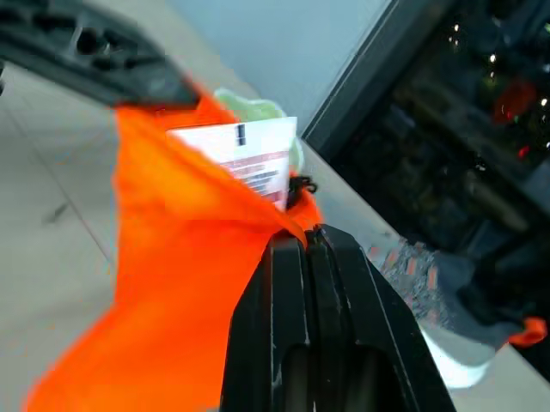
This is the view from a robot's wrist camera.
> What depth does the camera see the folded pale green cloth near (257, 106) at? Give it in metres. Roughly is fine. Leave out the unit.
0.50
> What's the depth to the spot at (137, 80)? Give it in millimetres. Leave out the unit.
110
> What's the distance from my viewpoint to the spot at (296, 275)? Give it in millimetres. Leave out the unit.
69
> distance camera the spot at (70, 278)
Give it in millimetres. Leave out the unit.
258
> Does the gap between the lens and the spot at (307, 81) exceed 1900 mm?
No
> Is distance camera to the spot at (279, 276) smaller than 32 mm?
No
